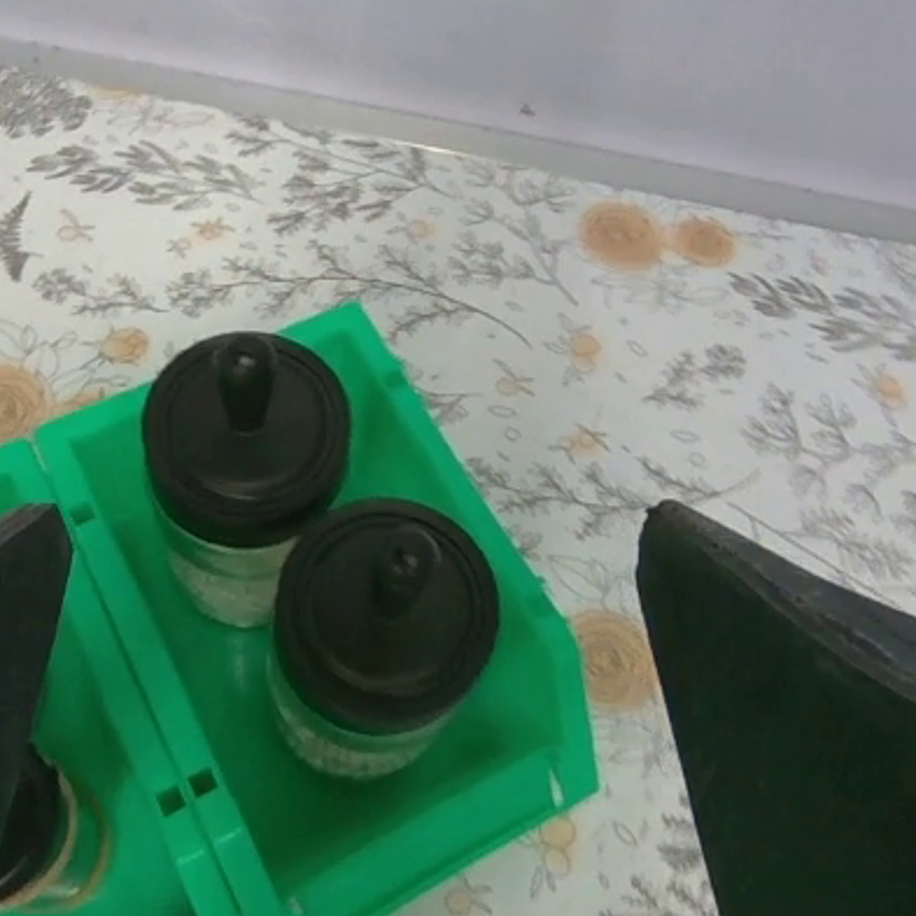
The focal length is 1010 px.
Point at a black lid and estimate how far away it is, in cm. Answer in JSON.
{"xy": [388, 607], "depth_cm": 26.4}
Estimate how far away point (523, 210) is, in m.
0.481
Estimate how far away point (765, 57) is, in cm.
44.8
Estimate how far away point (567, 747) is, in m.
0.318
